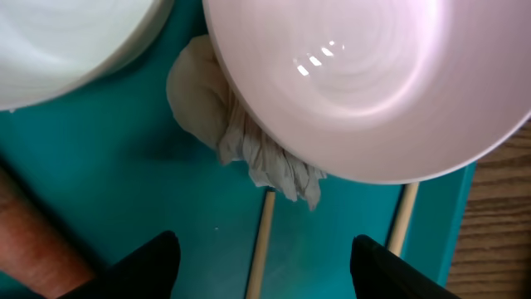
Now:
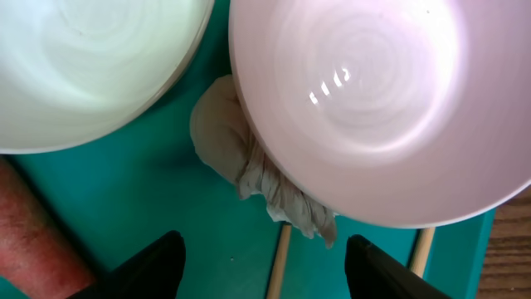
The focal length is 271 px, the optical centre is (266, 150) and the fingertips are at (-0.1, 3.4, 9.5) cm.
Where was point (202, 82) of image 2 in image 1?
[177, 45]
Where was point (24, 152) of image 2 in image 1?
out of view
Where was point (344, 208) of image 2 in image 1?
[335, 170]
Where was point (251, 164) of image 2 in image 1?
[231, 126]
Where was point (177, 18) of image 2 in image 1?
out of view
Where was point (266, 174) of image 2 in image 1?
[247, 137]
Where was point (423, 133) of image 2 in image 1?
[411, 93]
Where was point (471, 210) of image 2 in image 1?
[457, 162]
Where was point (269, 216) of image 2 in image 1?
[252, 182]
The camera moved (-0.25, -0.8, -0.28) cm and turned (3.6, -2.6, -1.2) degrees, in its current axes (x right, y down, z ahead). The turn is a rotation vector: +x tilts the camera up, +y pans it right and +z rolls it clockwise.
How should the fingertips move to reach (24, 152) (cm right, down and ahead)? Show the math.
Same point in image 1: out of view, so can't triangulate
Depth by eye ≈ 8.0 cm
Right of the camera ≈ -7.3 cm
Down from the camera ≈ 0.1 cm
Offset = (right, down, depth) - fingertips = (-7.3, 0.1, 8.0) - (-0.1, 3.4, 9.5) = (-7.2, -3.3, -1.5) cm
Would closing now pinch that exact spot? no
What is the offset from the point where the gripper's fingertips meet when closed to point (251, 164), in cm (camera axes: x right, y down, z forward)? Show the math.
Same point in image 1: (231, 126)
Lens distortion: small
Corrected for the turn = (231, 126) rotated by (-3.6, 2.6, 1.2) degrees = (244, 143)
Disparity in y = 143 - 164 = -21 px
Pixels from centre = 143 - 150 = -7 px
Depth = (focal length * move down - pixels from centre * move ahead) / disparity = (271 * (-0.8) - (-7) * (-0.28)) / (-21) = (-216.8 - 1.96) / (-21) = -218.76 / (-21) = 10.4 cm
Right of the camera = (x - centre x) * depth / focal length = (251 - 266) * 10.4 / 271 = -0.6 cm
Down from the camera = (y - centre y) * depth / focal length = (164 - 150) * 10.4 / 271 = 0.5 cm
Offset = (right, down, depth) - fingertips = (-0.6, 0.5, 10.4) - (-0.1, 3.4, 9.5) = (-0.5, -2.9, 0.9) cm
Would closing now pinch that exact spot? no
